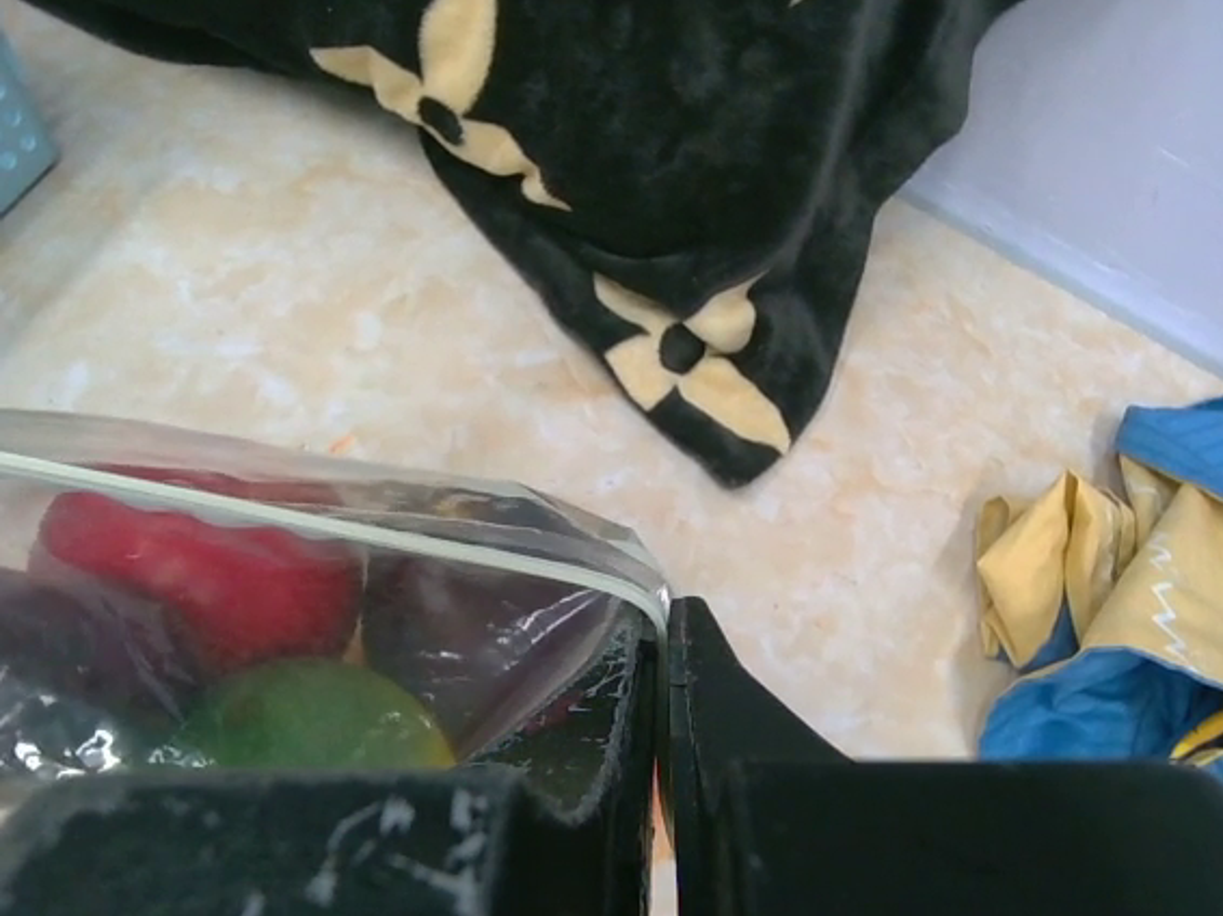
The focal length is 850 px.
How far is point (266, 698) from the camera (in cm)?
18.5
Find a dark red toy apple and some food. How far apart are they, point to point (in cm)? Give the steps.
Dark red toy apple: pixel (262, 595), depth: about 18.7 cm
Food: pixel (314, 714), depth: about 18.5 cm
Gap across the image: about 2.9 cm
Depth gap = 18.7 - 18.5 = 0.2 cm
Total distance = sqrt(gap across the image^2 + depth gap^2) = sqrt(2.9^2 + 0.2^2) = 2.9 cm
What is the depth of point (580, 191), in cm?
41.5
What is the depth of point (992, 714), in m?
0.384
